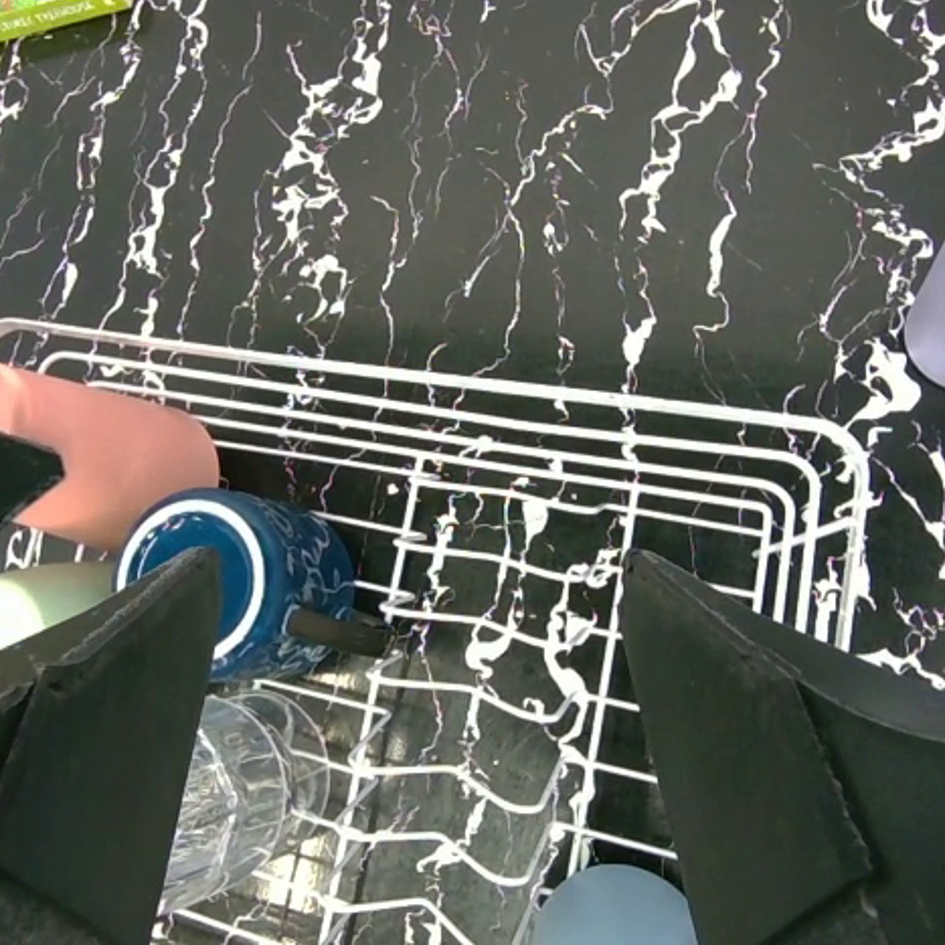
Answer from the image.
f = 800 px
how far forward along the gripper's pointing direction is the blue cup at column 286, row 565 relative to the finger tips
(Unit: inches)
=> 4.1 in
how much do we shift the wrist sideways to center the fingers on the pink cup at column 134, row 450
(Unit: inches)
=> left 5.3 in
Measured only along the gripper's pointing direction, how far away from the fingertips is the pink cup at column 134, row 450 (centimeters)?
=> 16.6 cm
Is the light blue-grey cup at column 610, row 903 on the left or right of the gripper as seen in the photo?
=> right
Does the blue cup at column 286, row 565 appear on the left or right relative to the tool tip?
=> left
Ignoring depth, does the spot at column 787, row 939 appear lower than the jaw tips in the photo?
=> yes
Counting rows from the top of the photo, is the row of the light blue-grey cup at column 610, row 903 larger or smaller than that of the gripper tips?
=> larger
